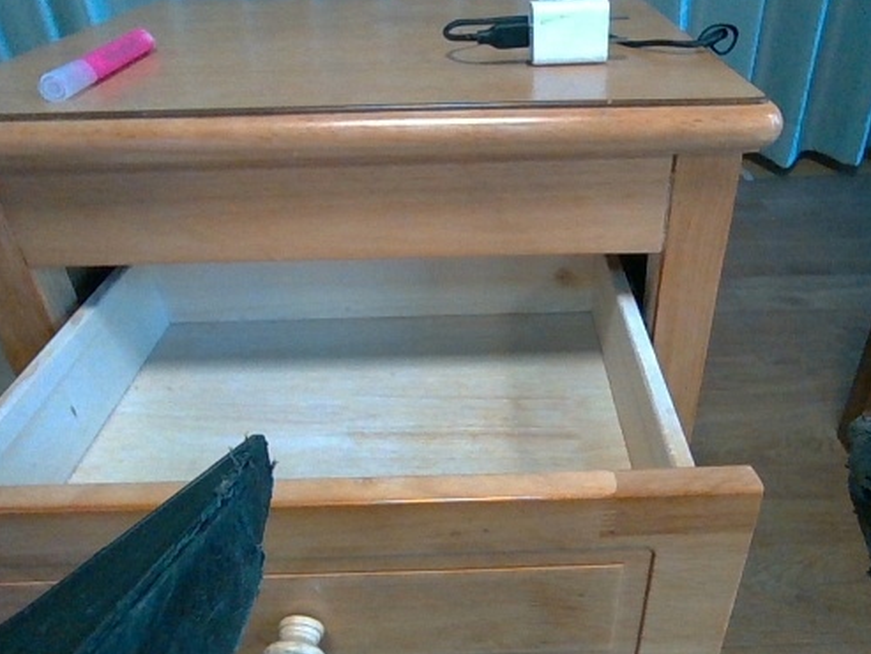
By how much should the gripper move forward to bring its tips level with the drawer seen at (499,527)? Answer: Around 10.6 centimeters forward.
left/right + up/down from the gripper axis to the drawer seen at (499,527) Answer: It's 0.5 centimeters left and 13.4 centimeters down.
